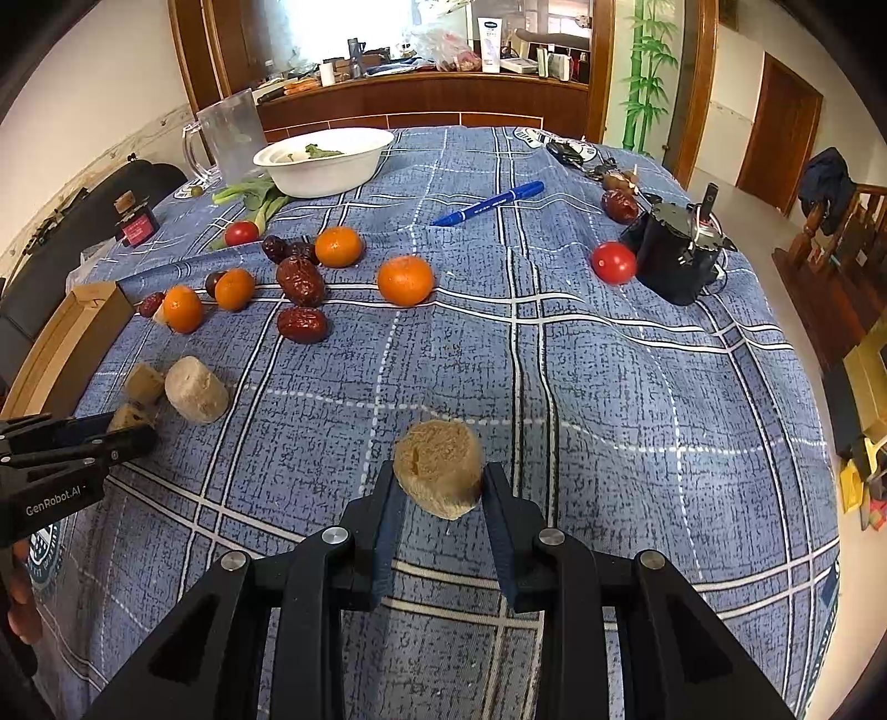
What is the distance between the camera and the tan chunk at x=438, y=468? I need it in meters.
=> About 0.098 meters
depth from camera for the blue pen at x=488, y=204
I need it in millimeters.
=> About 264 millimeters
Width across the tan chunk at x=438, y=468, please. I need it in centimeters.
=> About 2.8 centimeters
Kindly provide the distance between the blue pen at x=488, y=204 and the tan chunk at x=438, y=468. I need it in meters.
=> About 0.248 meters
